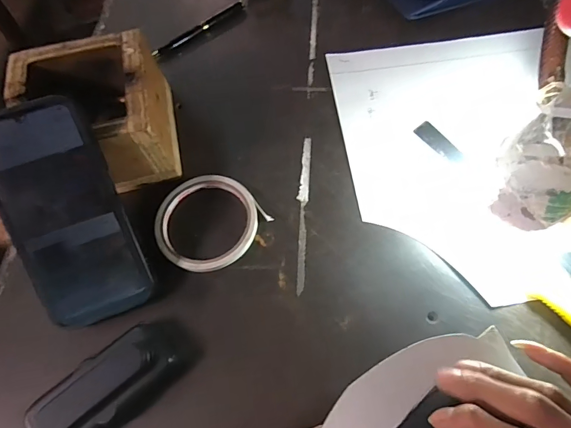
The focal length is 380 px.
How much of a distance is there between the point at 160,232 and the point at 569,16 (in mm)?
324

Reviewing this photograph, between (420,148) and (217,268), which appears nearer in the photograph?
(217,268)

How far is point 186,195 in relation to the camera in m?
0.370

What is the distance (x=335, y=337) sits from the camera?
306 millimetres

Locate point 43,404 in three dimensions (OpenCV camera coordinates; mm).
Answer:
(-171, 135, 283)

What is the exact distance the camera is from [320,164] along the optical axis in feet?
1.225

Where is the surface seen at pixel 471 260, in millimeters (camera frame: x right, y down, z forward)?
(162, 40, 320)

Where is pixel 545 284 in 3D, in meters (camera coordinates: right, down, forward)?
(0.216, 0.059, 0.302)

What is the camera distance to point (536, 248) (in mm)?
322

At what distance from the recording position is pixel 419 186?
14.01 inches

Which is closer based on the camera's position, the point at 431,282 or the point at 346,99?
the point at 431,282

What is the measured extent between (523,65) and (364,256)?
0.245 metres

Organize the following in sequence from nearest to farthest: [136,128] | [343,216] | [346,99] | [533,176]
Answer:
1. [533,176]
2. [136,128]
3. [343,216]
4. [346,99]

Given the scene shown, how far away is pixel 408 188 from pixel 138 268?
250mm

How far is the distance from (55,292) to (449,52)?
436 mm

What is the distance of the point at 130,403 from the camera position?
0.933 ft

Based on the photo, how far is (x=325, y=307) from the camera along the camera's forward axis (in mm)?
316

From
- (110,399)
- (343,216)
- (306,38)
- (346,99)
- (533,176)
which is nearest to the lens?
(533,176)

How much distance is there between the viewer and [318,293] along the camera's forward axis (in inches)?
12.64

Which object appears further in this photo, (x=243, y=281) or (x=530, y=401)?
(x=243, y=281)

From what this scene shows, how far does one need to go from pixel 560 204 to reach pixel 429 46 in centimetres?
24.1

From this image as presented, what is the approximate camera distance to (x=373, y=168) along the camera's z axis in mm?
367

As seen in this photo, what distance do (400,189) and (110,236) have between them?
258mm
